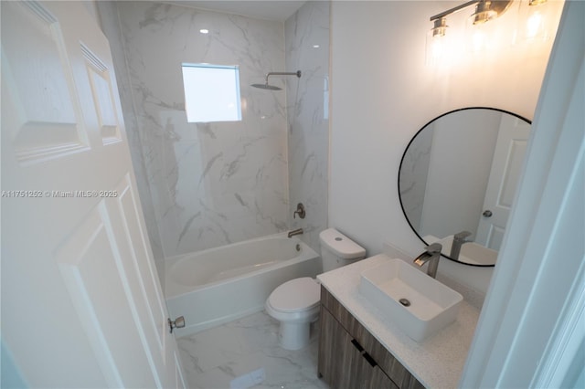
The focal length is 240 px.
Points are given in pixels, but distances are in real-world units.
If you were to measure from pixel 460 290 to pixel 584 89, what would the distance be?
45.7 inches

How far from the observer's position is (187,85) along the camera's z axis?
226 cm

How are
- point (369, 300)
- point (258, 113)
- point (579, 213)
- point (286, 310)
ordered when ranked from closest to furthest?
1. point (579, 213)
2. point (369, 300)
3. point (286, 310)
4. point (258, 113)

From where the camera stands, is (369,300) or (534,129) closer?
(534,129)

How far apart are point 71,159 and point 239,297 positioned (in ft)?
6.66

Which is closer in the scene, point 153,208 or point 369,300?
point 369,300

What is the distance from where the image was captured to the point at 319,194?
2.23 m

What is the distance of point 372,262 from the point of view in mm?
1482

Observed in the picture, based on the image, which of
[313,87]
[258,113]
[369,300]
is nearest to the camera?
[369,300]

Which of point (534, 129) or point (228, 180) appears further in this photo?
point (228, 180)

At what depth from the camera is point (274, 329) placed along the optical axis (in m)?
2.02

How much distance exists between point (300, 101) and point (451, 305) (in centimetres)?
199

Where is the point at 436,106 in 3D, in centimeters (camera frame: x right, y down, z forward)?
(71, -43, 117)

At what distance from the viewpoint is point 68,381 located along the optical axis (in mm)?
286

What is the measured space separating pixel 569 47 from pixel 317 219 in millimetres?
2075

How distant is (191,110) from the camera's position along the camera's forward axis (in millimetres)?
2309

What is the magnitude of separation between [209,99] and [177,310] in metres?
1.94

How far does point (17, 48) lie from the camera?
265 mm

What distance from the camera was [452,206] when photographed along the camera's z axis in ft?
3.91

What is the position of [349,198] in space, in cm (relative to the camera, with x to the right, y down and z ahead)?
(44, 3, 184)

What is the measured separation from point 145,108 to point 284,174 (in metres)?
1.49

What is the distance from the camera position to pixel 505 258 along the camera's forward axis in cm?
42

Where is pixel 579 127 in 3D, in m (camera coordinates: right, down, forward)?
(0.37, -0.09, 0.31)
